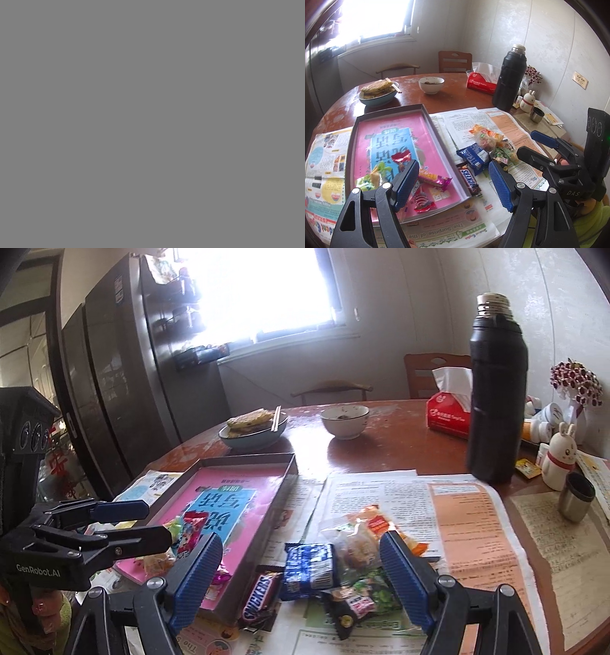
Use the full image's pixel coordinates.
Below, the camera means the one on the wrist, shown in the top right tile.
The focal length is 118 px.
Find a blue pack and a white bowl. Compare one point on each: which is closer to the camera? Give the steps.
Blue pack: pixel (473, 155), depth ≈ 26.0 cm
White bowl: pixel (432, 85), depth ≈ 44.5 cm
Compare the depths: 26.0 < 44.5
Closer: blue pack
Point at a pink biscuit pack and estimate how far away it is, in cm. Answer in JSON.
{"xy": [435, 178], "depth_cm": 19.7}
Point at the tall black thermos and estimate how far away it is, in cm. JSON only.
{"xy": [510, 80], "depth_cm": 40.0}
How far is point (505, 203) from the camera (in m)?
0.064
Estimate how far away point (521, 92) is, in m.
0.583
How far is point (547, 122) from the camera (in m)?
0.490
